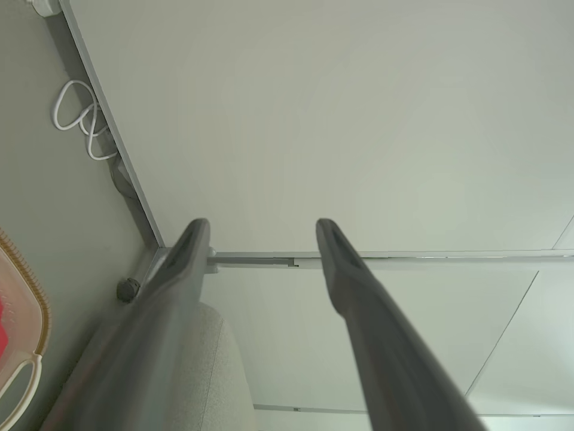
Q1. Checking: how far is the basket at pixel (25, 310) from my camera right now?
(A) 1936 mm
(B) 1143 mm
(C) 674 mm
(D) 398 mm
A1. (D)

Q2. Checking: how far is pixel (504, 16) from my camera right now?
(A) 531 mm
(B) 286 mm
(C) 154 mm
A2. (A)

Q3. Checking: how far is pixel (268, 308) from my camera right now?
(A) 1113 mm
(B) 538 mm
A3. (A)

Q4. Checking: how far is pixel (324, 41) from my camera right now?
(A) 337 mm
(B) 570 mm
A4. (B)

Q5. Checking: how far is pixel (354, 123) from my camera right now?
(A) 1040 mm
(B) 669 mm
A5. (B)

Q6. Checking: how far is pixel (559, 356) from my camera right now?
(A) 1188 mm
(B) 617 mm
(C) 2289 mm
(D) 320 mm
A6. (A)

